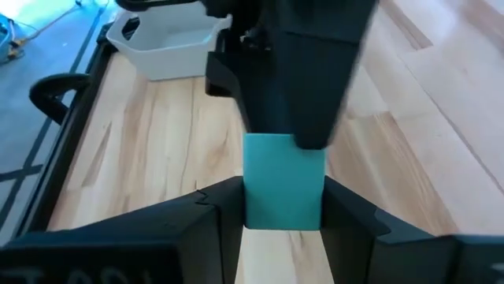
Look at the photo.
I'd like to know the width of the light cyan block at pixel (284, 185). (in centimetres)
2.9 centimeters.

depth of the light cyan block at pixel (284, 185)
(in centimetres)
9.3 centimeters.

